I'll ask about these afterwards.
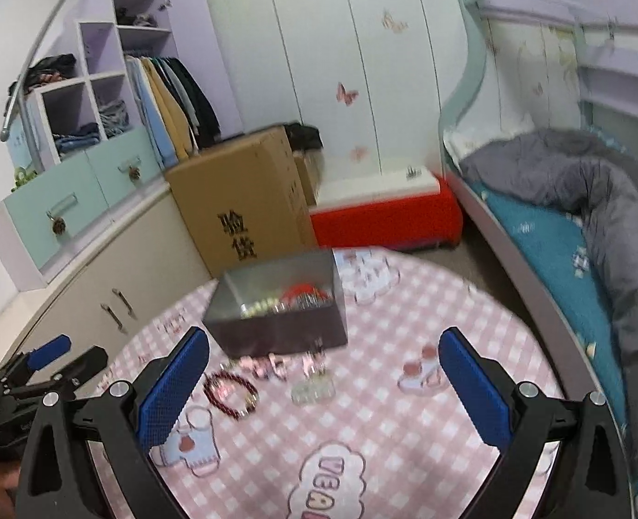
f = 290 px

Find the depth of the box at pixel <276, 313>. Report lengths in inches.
~10.4 inches
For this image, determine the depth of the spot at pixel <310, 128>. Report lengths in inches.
~52.0 inches
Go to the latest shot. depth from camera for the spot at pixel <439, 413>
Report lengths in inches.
~8.0 inches
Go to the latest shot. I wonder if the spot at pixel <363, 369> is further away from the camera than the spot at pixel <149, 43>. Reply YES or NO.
NO
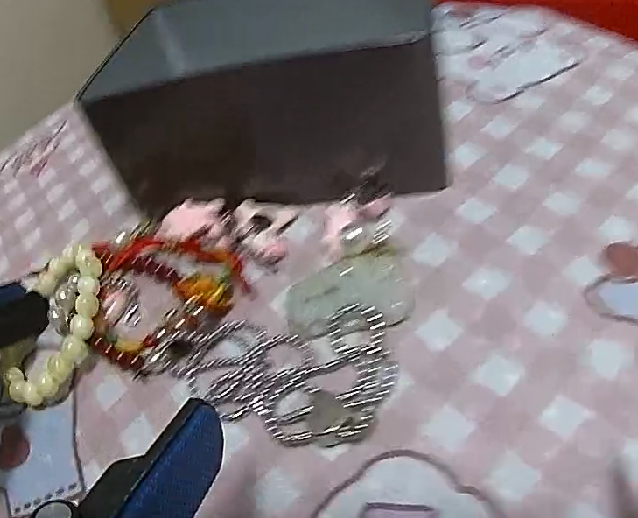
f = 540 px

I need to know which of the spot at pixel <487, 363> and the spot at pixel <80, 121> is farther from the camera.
The spot at pixel <80, 121>
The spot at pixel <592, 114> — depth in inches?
~8.5 inches
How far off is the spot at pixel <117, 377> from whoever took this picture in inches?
~7.4 inches
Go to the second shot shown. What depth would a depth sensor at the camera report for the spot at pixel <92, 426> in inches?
~7.0 inches
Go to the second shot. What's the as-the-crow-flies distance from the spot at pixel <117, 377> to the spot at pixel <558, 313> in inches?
~6.2 inches
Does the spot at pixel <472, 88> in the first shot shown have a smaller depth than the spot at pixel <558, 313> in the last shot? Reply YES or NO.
NO
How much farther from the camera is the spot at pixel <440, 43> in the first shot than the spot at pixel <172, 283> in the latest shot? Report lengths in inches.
35.1 inches
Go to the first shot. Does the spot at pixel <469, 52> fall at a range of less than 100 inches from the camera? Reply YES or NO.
YES
